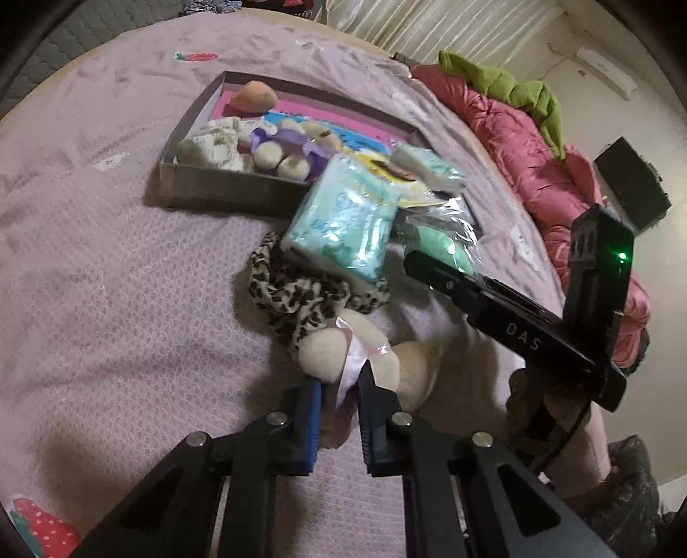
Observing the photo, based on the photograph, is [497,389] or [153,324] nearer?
[153,324]

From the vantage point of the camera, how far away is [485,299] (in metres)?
0.12

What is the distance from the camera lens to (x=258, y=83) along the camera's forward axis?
0.20 m

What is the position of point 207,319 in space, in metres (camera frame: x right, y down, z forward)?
(-0.071, 0.010, 0.127)

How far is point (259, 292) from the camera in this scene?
123mm

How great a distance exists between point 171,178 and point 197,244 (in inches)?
1.95

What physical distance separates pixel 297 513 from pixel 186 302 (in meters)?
0.13

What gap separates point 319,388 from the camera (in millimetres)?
101

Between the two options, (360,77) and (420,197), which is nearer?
(420,197)

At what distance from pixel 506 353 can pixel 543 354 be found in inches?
6.05

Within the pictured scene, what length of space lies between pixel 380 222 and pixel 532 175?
0.85 metres

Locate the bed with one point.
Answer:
(107, 279)

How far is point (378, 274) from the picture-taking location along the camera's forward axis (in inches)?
5.40

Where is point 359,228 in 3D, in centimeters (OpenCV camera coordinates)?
(1.0, -3.7, 13.3)

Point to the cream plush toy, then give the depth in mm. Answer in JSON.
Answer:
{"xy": [323, 355], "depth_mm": 108}

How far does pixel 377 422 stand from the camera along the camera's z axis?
79 millimetres

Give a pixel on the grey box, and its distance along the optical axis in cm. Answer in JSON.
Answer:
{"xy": [223, 189], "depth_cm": 15.0}

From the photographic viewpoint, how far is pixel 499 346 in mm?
232

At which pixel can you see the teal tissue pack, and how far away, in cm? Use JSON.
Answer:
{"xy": [348, 223], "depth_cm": 13.0}

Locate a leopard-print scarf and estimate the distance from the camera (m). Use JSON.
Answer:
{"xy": [296, 292], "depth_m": 0.127}

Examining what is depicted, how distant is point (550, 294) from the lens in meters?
0.39

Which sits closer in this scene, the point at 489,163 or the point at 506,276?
the point at 506,276
